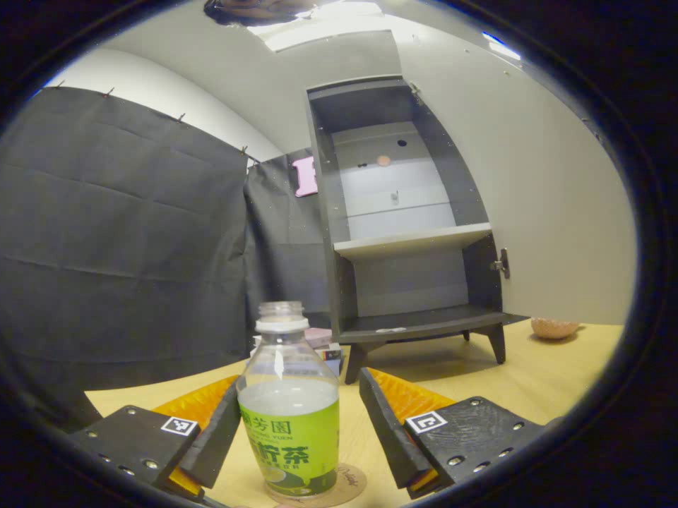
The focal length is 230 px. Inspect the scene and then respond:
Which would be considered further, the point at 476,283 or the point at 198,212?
the point at 198,212

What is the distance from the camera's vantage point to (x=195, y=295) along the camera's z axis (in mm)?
888

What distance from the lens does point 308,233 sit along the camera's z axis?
1198 millimetres

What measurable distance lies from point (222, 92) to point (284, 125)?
37.58 inches

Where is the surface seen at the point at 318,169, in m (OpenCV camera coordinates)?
(-0.041, -0.231, 0.509)

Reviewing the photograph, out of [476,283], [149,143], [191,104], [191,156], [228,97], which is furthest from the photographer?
[228,97]

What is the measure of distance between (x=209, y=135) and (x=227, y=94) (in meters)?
1.247

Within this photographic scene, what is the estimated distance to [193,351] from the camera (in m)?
0.787

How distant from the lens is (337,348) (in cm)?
57.7

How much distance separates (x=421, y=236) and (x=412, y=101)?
66.4cm

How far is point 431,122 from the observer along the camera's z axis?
22.29 inches

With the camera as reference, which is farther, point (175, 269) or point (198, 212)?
point (198, 212)

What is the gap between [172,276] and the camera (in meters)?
0.801

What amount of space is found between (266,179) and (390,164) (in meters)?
0.942

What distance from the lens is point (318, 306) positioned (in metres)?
1.047

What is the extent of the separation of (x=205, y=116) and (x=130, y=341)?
2.184 metres

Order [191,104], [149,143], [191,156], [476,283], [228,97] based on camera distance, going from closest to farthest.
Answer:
[476,283], [149,143], [191,156], [191,104], [228,97]

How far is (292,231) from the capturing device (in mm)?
1220

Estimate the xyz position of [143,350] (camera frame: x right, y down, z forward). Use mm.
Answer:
(-768, 462, 579)

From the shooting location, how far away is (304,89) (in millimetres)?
603

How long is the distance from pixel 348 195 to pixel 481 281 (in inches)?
21.58

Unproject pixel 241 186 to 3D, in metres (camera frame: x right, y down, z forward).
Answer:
(-0.649, -0.532, 1.372)

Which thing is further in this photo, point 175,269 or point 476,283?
point 175,269
